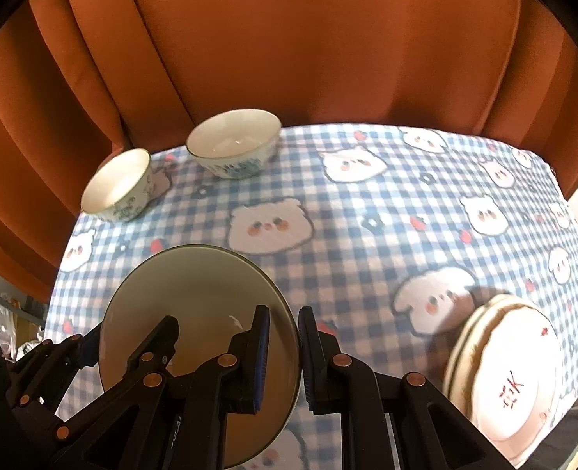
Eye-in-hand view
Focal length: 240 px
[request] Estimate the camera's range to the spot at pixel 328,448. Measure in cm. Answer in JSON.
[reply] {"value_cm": 14.8}
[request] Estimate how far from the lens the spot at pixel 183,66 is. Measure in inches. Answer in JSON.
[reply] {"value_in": 10.5}
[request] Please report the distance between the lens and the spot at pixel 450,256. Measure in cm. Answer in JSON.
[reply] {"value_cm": 24.8}
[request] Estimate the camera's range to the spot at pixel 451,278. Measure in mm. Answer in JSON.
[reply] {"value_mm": 231}
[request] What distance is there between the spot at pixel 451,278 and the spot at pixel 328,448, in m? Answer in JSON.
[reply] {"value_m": 0.224}
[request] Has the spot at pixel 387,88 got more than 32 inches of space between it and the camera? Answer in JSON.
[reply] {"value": false}
